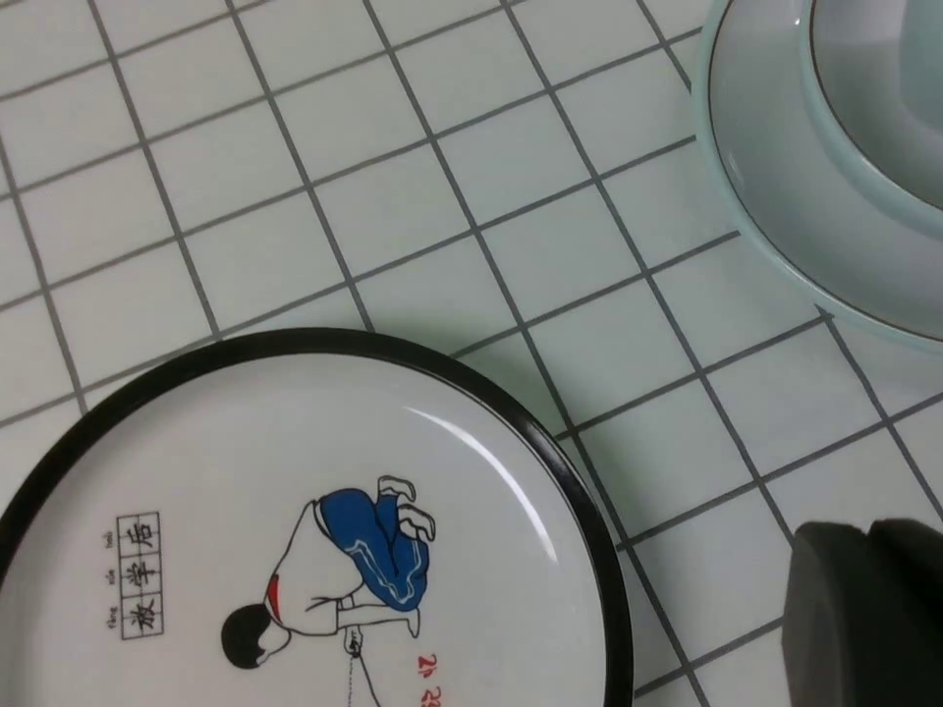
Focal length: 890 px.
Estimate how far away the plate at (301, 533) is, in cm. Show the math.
Actual span ≈ 17.3 cm
Edge pixels: (2, 518), (600, 518)
Apparent span = 600 − 2 = 598 px
Depth = focal length × actual span / apparent span = 890 × 17.3 / 598 = 25.7 cm
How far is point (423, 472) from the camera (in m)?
0.277
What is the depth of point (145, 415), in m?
0.271
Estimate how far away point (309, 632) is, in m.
0.264
